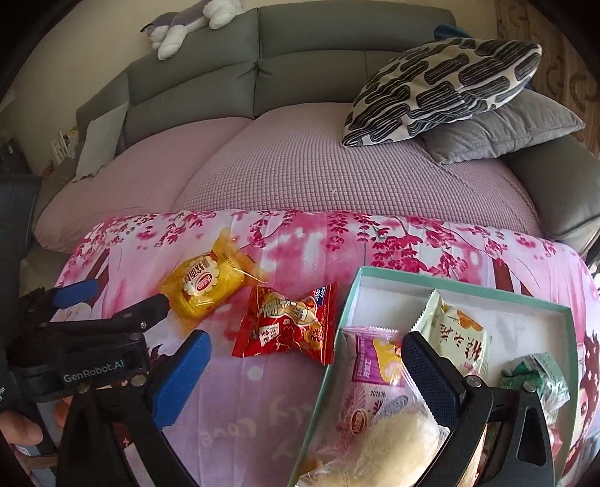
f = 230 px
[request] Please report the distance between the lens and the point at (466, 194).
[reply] 11.3 inches
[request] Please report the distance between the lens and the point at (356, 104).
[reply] 14.3 inches
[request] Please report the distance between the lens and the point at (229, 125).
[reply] 26.1 inches
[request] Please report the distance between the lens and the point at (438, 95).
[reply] 9.4 inches
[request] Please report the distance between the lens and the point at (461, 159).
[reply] 12.1 inches
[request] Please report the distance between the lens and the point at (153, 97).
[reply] 27.4 inches
